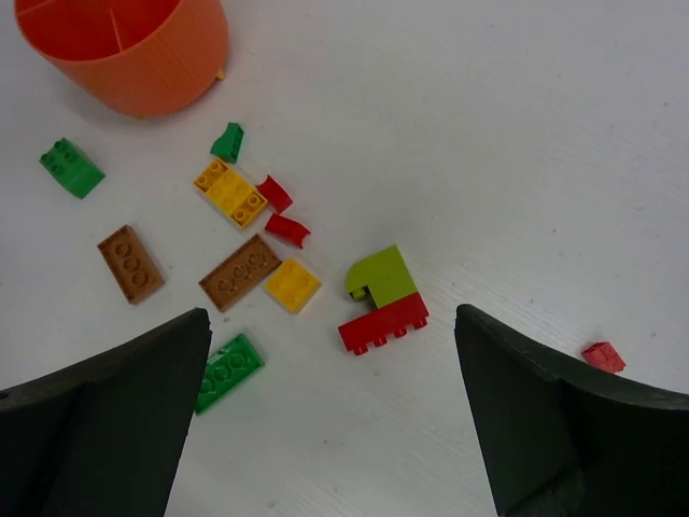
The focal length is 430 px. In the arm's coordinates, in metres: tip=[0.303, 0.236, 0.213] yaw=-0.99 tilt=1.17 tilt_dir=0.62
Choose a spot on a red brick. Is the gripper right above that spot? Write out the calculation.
Red brick: pixel (384, 323)
Where the gripper would land: (369, 355)
Error right in the image ≈ 0.014 m
Error up in the image ≈ 0.020 m
Image right, in the arm's axes = (cos(yaw), sin(yaw)) = (cos(-0.99), sin(-0.99)) = (0.549, -0.836)
Image up, in the arm's axes = (-sin(yaw), cos(yaw)) = (0.836, 0.549)
Move = error right × image right + error up × image up = 0.014 × (0.549, -0.836) + 0.020 × (0.836, 0.549) = (0.024, -0.001) m
Goal = tip + move = (0.303, 0.236) + (0.024, -0.001) = (0.327, 0.235) m
Length of the move = √(0.024² + (-0.001)²) = 0.024 m
Lined up (within 0.02 m)? 0.024 ≥ 0.02, so no
